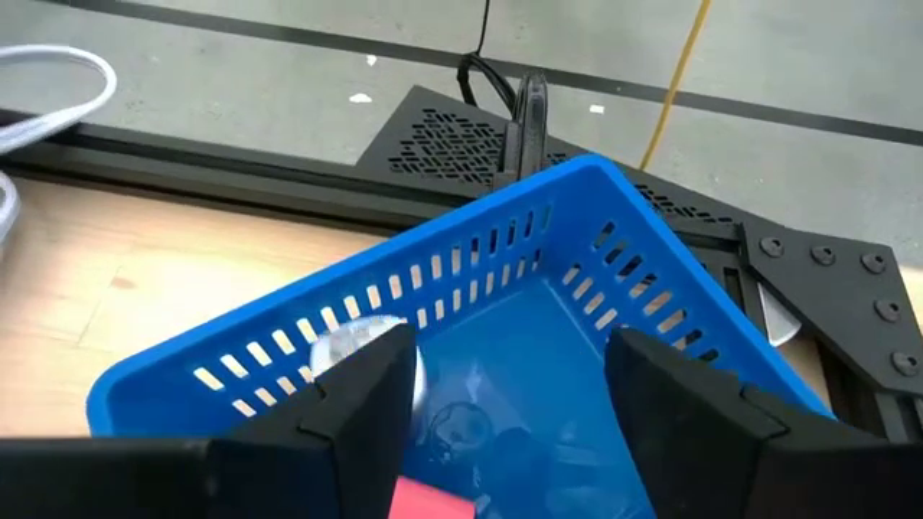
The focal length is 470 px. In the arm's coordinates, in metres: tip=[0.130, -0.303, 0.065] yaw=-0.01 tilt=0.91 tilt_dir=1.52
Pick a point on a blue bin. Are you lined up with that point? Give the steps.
Blue bin: pixel (553, 264)
Where the gripper would land if lowered straight down: (485, 409)
Gap right in the image ≈ 0.027 m
Gap up in the image ≈ 0.054 m
Image right, in the arm's axes = (cos(yaw), sin(yaw)) = (cos(-0.01), sin(-0.01)) = (1.000, -0.010)
Image up, in the arm's axes = (-sin(yaw), cos(yaw)) = (0.010, 1.000)
Move = gap right * image right + gap up * image up = 0.027 * (1.000, -0.010) + 0.054 * (0.010, 1.000) = (0.028, 0.054) m
Target = tip + move = (0.130, -0.303) + (0.028, 0.054) = (0.158, -0.249) m
Distance to move = sqrt(0.028^2 + 0.054^2) = 0.061 m
Lined up (within 0.02 m)? 0.061 >= 0.02, so no
